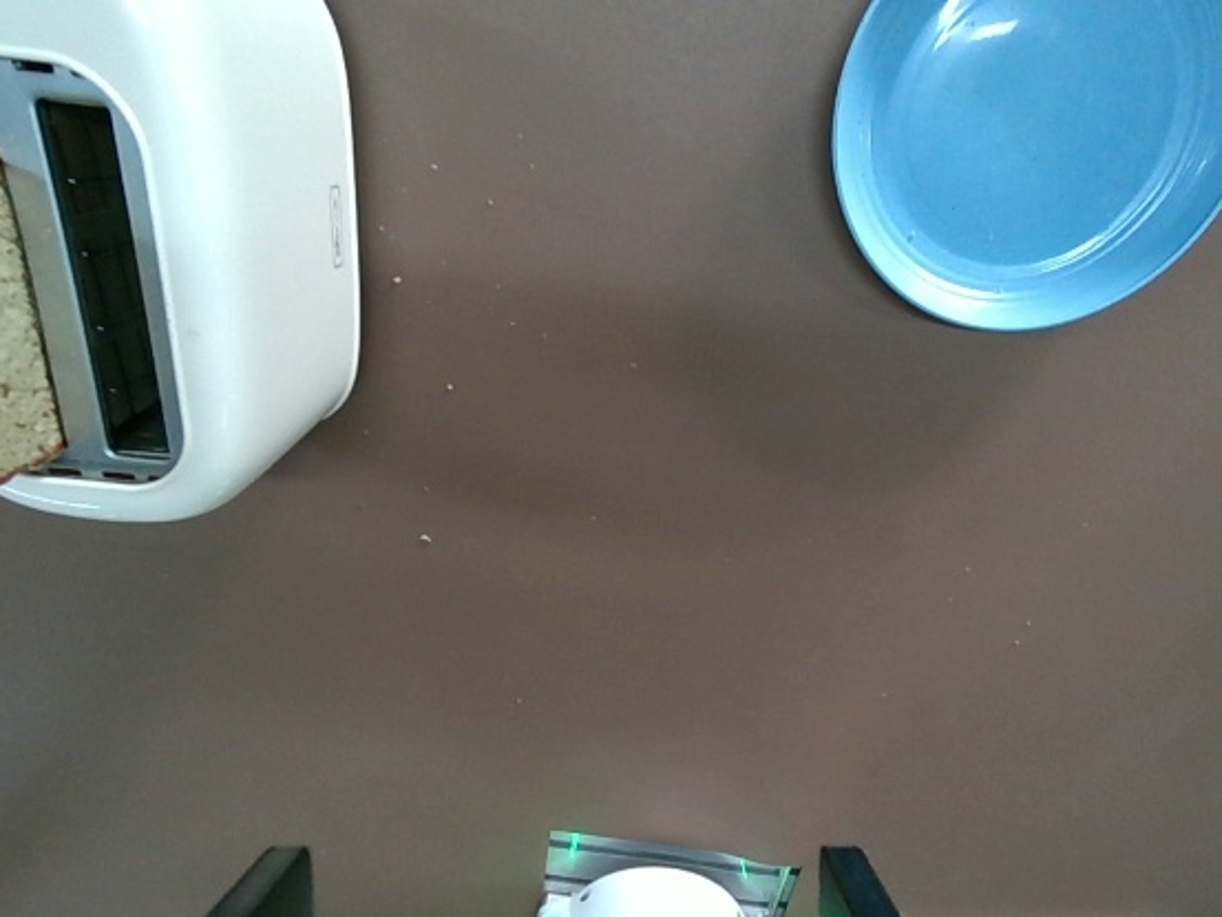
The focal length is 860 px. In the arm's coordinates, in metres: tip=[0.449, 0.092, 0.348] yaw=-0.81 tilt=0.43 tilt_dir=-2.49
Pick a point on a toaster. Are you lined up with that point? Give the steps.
Toaster: at (171, 133)
Spot straight below the gripper: (631, 336)
Offset right in the picture ≈ -0.148 m
Offset up in the picture ≈ 0.117 m
Picture right, in the arm's axes = (cos(yaw), sin(yaw)) = (cos(-0.81), sin(-0.81)) = (0.689, -0.724)
Picture up, in the arm's axes = (-sin(yaw), cos(yaw)) = (0.724, 0.689)
Move = offset right * picture right + offset up * picture up = -0.148 * (0.689, -0.724) + 0.117 * (0.724, 0.689) = (-0.017, 0.188) m
New position = tip + move = (0.449, 0.092) + (-0.017, 0.188) = (0.432, 0.280) m
Distance to move = sqrt((-0.017)^2 + 0.188^2) = 0.189 m
Lined up (within 0.02 m)? 0.189 >= 0.02, so no
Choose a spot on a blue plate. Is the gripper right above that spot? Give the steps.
Blue plate: at (1037, 153)
Spot straight below the gripper: (631, 336)
Offset right in the picture ≈ 0.204 m
Offset up in the picture ≈ 0.091 m
Picture right, in the arm's axes = (cos(yaw), sin(yaw)) = (cos(-0.81), sin(-0.81)) = (0.689, -0.724)
Picture up, in the arm's axes = (-sin(yaw), cos(yaw)) = (0.724, 0.689)
Move = offset right * picture right + offset up * picture up = 0.204 * (0.689, -0.724) + 0.091 * (0.724, 0.689) = (0.206, -0.085) m
New position = tip + move = (0.449, 0.092) + (0.206, -0.085) = (0.655, 0.007) m
Distance to move = sqrt(0.206^2 + (-0.085)^2) = 0.223 m
Lined up (within 0.02 m)? 0.223 >= 0.02, so no
